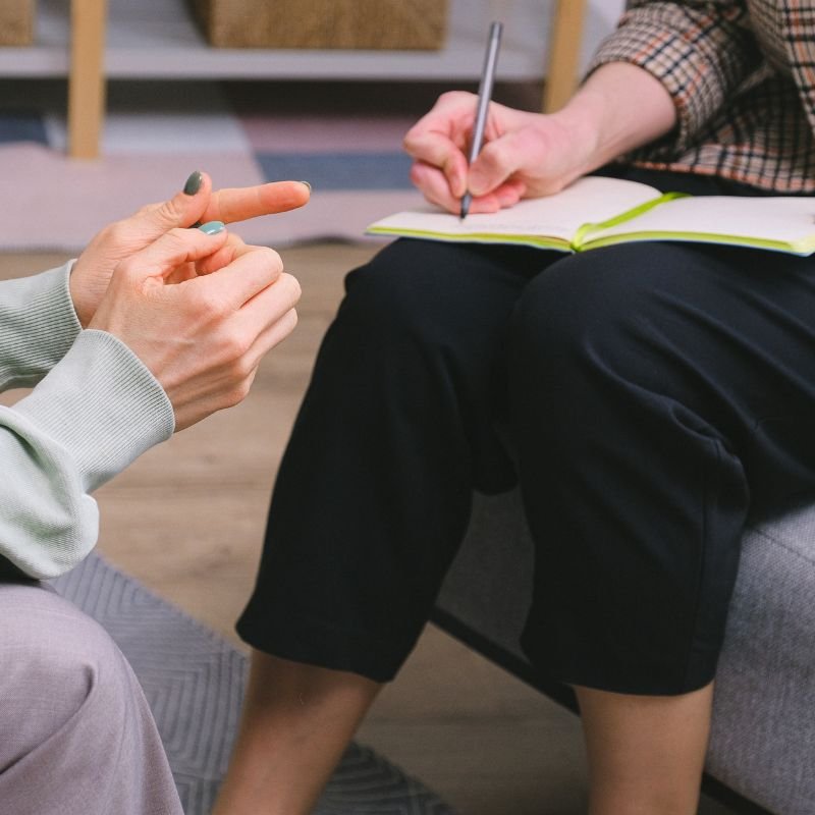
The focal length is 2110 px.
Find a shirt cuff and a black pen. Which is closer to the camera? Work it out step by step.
Shirt cuff: at (100, 406), depth: about 113.7 cm
Black pen: at (484, 102), depth: about 150.7 cm
Comparison: 113.7 < 150.7
Closer: shirt cuff
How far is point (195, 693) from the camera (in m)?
1.647
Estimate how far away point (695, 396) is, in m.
1.339
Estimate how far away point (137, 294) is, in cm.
116.8
